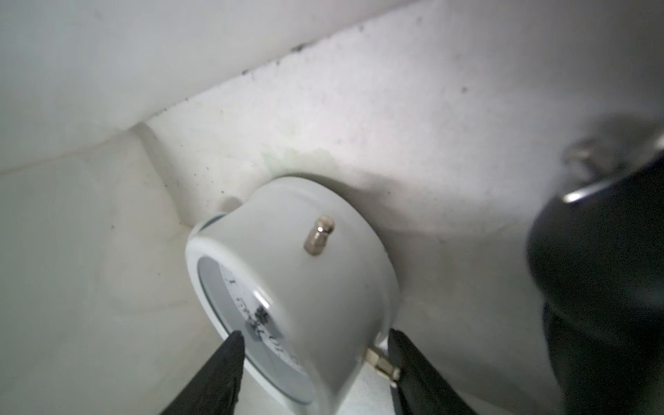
Question: In 3D, how far are the fingertips from the white alarm clock?
Answer: about 0.03 m

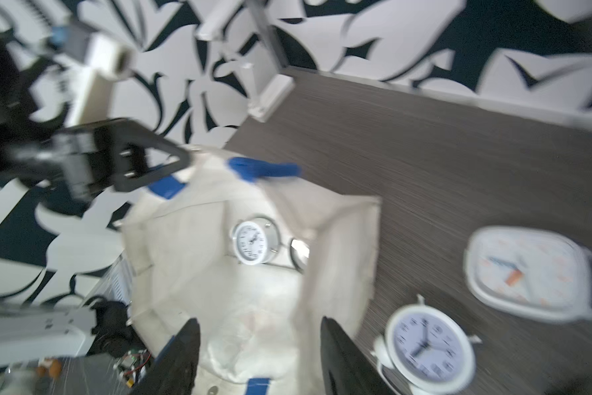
Question: In 3D, how far are the fingertips from the white alarm clock at (425, 346)?
Answer: about 0.29 m

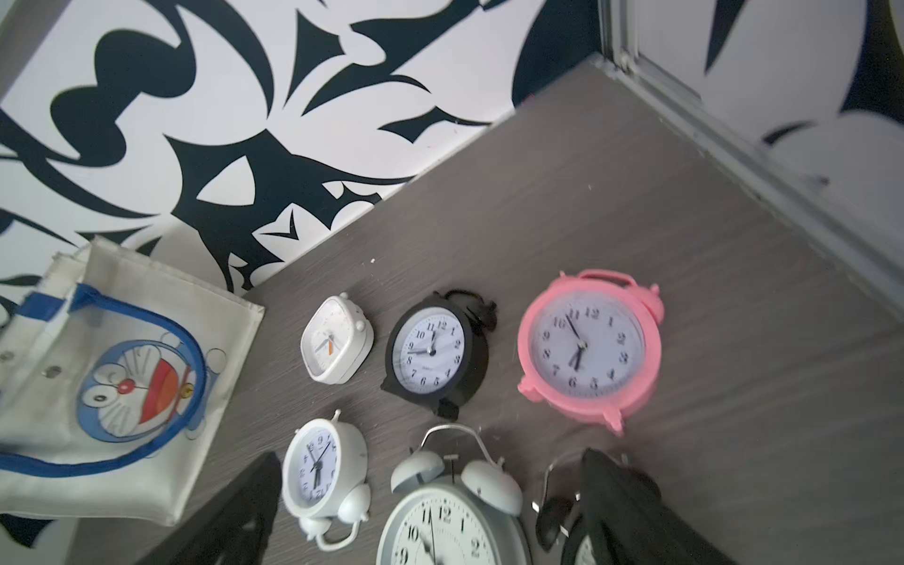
Question: In 3D, how far are the fingertips from the white round alarm clock at (325, 465)?
Answer: about 0.31 m

